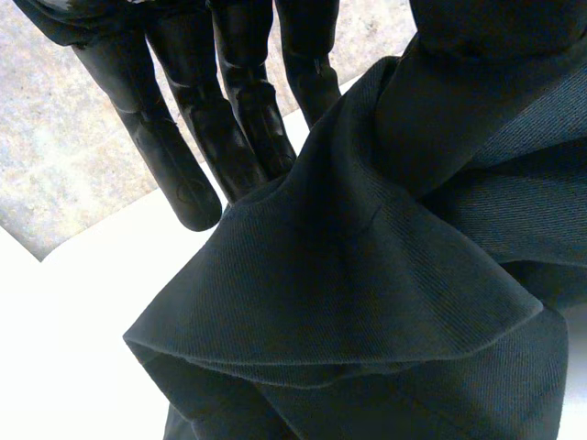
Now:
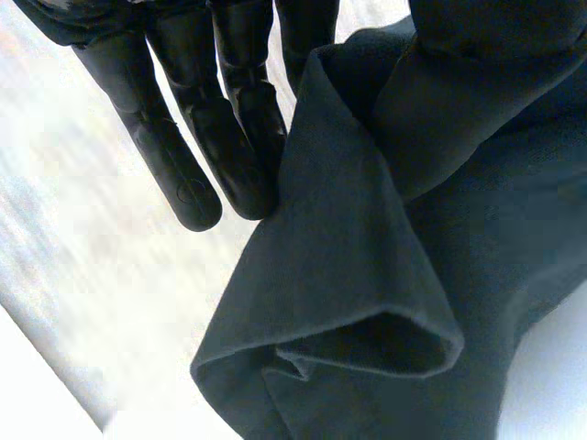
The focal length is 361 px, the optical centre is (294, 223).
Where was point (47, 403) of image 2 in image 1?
out of view
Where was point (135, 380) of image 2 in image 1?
[58, 205]
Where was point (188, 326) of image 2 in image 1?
[108, 156]
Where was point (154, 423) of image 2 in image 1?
[83, 240]
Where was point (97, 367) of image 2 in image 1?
[16, 190]
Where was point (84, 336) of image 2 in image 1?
out of view
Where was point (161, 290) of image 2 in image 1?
[76, 117]
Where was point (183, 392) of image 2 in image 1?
[109, 217]
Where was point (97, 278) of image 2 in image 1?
out of view
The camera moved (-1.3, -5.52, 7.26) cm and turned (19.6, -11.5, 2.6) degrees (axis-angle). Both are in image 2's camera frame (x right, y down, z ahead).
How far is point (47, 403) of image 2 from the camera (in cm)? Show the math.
Same point in image 1: out of view, so can't triangulate
Estimated depth ~ 52.3 cm
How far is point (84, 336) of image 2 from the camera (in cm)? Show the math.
Same point in image 1: out of view, so can't triangulate
Estimated depth ~ 58.2 cm
